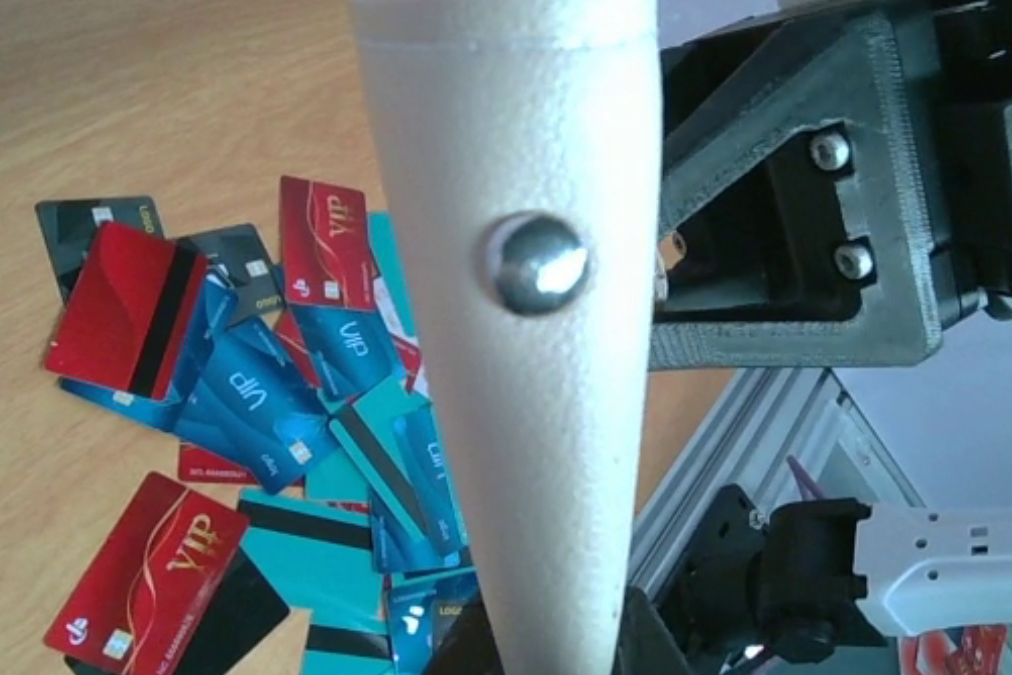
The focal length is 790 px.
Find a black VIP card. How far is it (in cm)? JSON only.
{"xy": [233, 251], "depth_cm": 43.8}
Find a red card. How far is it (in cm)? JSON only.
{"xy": [136, 607], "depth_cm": 35.6}
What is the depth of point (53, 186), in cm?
39.2
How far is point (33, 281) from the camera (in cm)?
37.3
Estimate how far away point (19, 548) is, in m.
0.34
